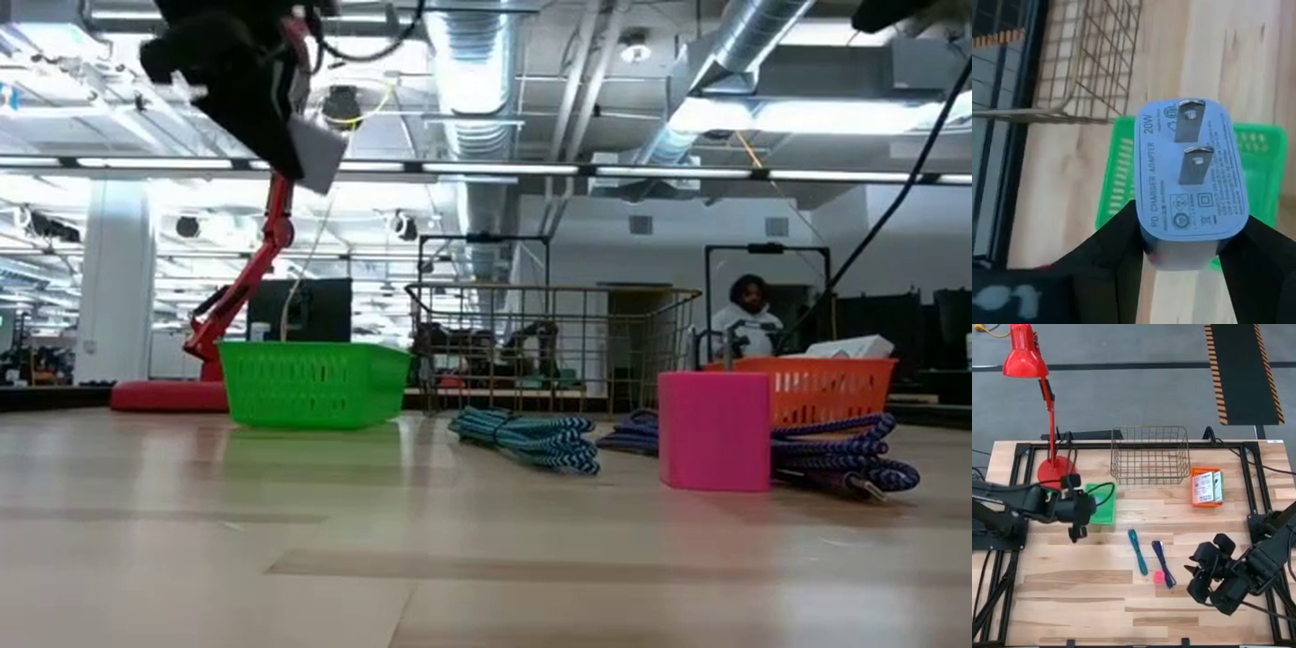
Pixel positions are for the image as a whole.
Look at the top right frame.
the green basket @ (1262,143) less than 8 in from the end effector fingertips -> yes
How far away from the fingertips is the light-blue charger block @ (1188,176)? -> 1.5 in
